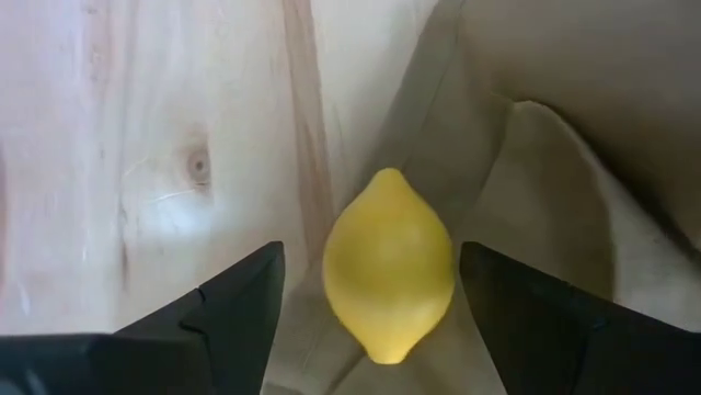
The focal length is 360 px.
**In this gripper-camera shot, is the brown paper bag at 548,165 positioned more than 9.8 cm from the fingertips, measured point to point?
[A] Yes
[B] No**
B

**From the camera's view, does the yellow lemon at 389,263 sit to the right or to the left of the brown paper bag at 548,165?
[A] left
[B] right**
A

